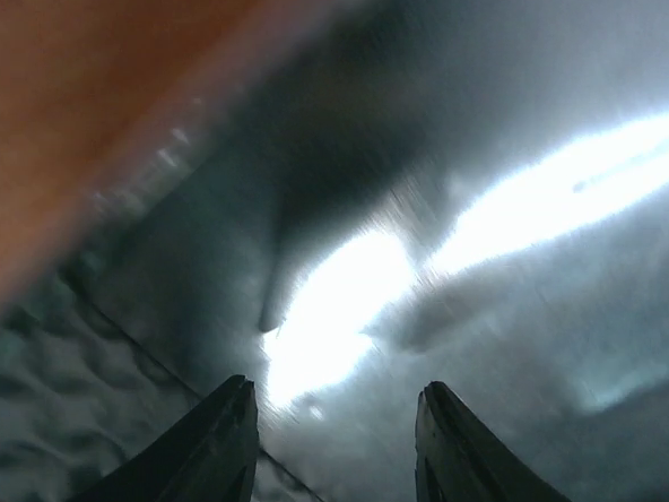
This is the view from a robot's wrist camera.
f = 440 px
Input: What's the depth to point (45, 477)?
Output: I'd say 0.15 meters.
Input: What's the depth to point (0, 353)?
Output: I'd say 0.13 meters.
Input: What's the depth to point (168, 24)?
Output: I'd say 0.08 meters.
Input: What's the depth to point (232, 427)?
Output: I'd say 0.07 meters.
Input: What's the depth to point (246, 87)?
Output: I'd say 0.09 meters.
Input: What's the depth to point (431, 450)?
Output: I'd say 0.08 meters.
